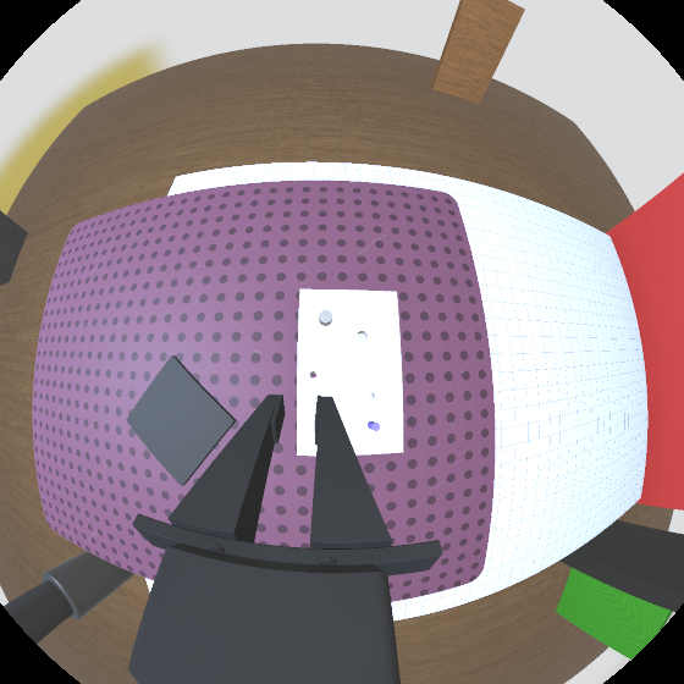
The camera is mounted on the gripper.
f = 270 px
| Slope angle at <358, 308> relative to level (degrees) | 0° |
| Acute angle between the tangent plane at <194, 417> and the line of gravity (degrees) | 90° |
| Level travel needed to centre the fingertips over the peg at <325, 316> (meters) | 0.068 metres |
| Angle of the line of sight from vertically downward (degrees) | 14° |
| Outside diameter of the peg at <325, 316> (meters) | 0.011 metres |
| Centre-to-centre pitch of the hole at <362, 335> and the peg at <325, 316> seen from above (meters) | 0.032 metres |
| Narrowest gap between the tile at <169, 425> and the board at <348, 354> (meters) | 0.052 metres |
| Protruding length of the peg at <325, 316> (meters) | 0.009 metres |
